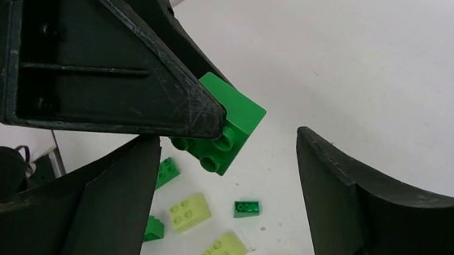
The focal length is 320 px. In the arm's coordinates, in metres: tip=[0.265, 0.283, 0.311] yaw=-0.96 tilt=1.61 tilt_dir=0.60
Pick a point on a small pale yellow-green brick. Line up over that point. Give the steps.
Small pale yellow-green brick: pixel (227, 249)
Spot straight below the gripper: (228, 135)
Offset right in the image ~ -0.081 m
Offset up in the image ~ 0.031 m (measured in the arm's xy plane; from this camera angle, the point appears below the landing spot)
Image right, in the arm's axes = (cos(yaw), sin(yaw)) = (cos(-0.96), sin(-0.96)) = (0.574, -0.819)
Image up, in the arm's axes = (-sin(yaw), cos(yaw)) = (0.819, 0.574)
Move = offset right * image right + offset up * image up = -0.081 * (0.574, -0.819) + 0.031 * (0.819, 0.574) = (-0.021, 0.084) m
Target = tip + move = (0.265, 0.283) + (-0.021, 0.084) = (0.244, 0.367) m
Distance to move = sqrt((-0.021)**2 + 0.084**2) = 0.087 m
Lined up before the move (within 0.02 m)? 0.087 >= 0.02, so no
